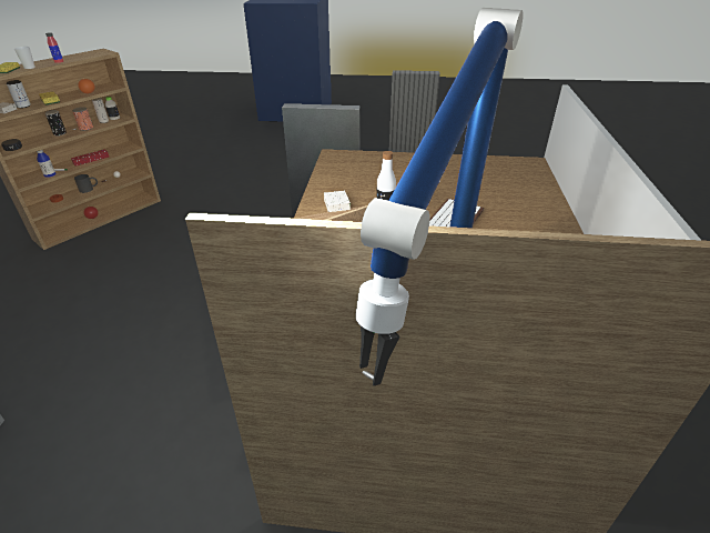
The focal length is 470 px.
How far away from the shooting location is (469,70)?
2.820 ft

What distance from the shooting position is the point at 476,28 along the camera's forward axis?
0.97 metres

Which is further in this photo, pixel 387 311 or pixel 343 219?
pixel 343 219

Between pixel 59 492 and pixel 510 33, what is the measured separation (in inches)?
73.07

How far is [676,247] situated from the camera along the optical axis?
0.73 meters

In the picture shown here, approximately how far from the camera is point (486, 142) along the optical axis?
3.540 feet

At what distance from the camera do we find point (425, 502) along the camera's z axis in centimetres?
127.1

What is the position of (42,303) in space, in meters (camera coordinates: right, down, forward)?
(-1.528, 0.182, 2.275)

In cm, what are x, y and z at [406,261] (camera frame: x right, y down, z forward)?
(7.7, -0.7, 70.3)

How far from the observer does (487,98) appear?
1.02 metres

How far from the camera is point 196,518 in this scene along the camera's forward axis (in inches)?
57.70

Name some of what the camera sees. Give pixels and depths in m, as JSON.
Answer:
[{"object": "box", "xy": [336, 201], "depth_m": 1.599}]

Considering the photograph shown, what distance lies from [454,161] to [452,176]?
5.29 inches

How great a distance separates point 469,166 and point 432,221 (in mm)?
421

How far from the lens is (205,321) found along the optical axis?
2174 millimetres

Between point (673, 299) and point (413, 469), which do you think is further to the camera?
point (413, 469)

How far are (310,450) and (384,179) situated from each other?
2.647 ft

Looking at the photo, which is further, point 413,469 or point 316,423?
point 413,469
